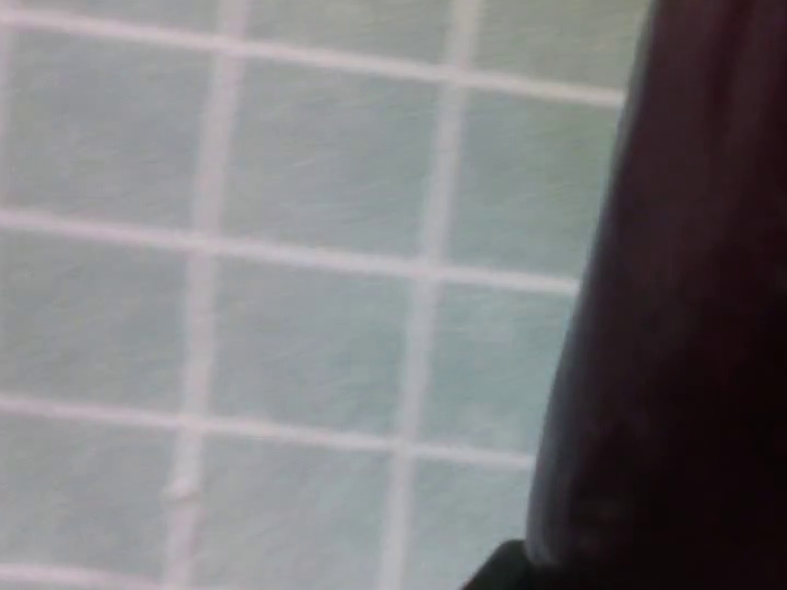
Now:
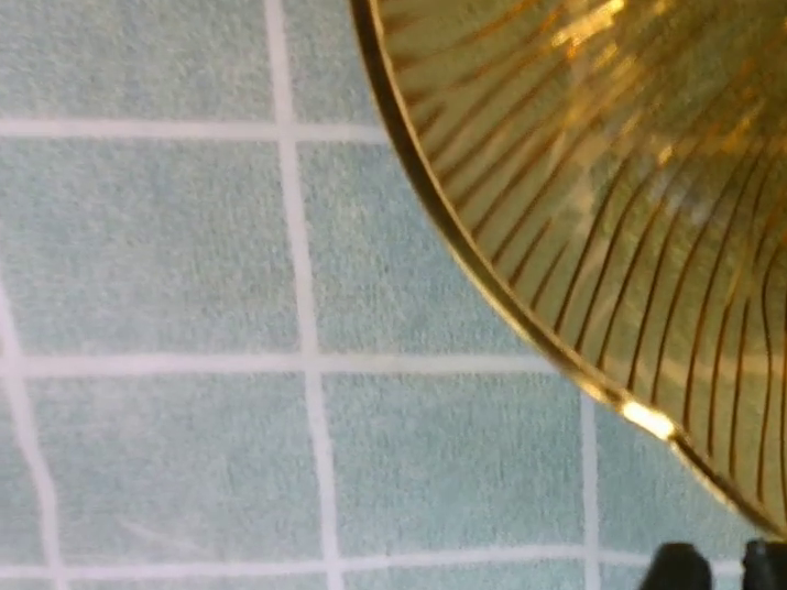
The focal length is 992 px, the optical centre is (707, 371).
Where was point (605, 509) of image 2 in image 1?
out of view
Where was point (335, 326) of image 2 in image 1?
hidden
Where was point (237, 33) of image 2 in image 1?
hidden
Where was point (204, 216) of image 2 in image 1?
hidden
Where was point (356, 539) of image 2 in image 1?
hidden
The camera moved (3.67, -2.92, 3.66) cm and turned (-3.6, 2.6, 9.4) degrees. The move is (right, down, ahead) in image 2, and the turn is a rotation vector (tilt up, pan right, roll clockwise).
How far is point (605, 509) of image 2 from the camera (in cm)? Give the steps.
Match in image 1: out of view, so can't triangulate
Estimated depth ≈ 18.5 cm
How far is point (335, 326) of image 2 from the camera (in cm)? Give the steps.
Match in image 1: hidden, so can't triangulate
Estimated depth ≈ 16.8 cm
